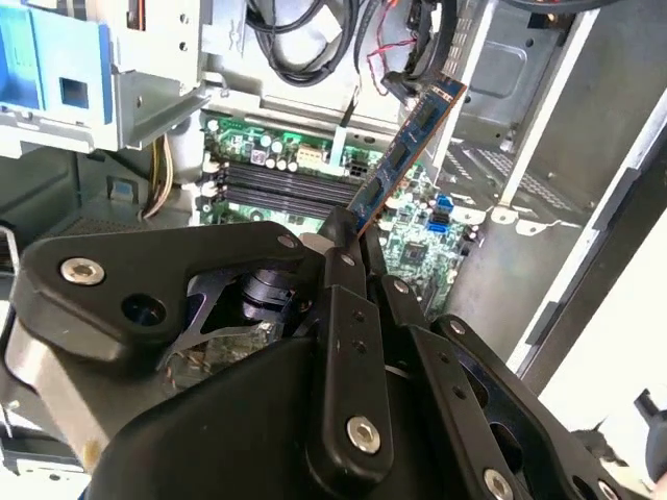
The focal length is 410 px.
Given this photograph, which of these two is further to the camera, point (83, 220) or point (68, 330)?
point (83, 220)

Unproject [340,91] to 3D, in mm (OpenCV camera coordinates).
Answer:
(6, -126, 327)

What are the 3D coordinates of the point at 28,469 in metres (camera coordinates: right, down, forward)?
(-0.216, 0.157, 0.291)

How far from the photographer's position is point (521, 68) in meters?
0.316

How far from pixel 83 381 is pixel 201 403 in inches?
0.73

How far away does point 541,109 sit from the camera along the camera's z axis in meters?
0.190

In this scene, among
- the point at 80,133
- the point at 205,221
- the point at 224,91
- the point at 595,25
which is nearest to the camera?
the point at 80,133

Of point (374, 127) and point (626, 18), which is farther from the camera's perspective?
point (374, 127)

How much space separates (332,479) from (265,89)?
31.6cm

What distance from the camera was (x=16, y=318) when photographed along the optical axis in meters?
0.067

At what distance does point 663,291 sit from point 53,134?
60.7 cm

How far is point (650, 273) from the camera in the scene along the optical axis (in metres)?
0.463

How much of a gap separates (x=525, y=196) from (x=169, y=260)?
0.218m

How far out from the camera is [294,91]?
1.072 feet

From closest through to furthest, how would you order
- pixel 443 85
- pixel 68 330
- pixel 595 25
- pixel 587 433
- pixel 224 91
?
1. pixel 68 330
2. pixel 443 85
3. pixel 595 25
4. pixel 224 91
5. pixel 587 433

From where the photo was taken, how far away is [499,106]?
33.1 cm

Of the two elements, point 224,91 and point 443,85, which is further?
point 224,91

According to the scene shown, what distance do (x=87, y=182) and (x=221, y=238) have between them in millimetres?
327

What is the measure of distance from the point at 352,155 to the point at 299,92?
0.065m

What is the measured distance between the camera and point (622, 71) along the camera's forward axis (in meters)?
0.227

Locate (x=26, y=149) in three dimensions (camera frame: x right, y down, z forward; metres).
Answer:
(-0.145, -0.047, 0.194)

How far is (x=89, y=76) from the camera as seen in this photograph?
0.164 metres

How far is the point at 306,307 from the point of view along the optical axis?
113mm
